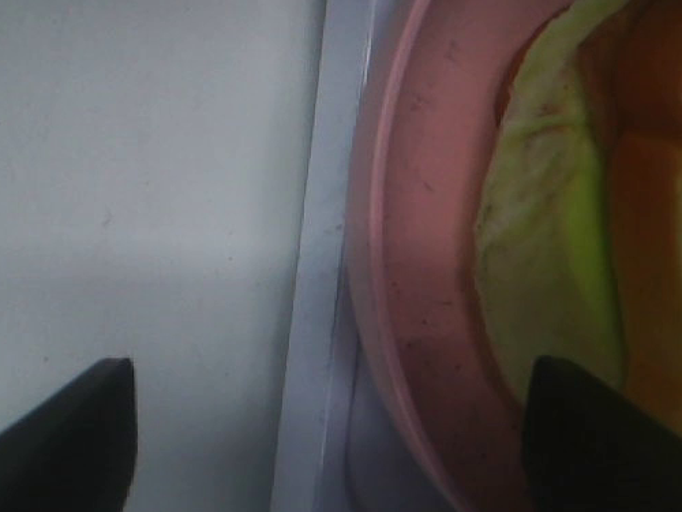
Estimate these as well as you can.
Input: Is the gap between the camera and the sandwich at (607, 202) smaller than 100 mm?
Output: No.
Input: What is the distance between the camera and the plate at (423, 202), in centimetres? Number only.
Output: 16.7
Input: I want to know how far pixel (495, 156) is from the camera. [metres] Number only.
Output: 0.170
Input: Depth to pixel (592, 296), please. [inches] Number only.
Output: 7.0
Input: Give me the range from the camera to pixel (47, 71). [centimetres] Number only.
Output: 18.7
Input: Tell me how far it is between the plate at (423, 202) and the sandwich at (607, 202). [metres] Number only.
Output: 0.047
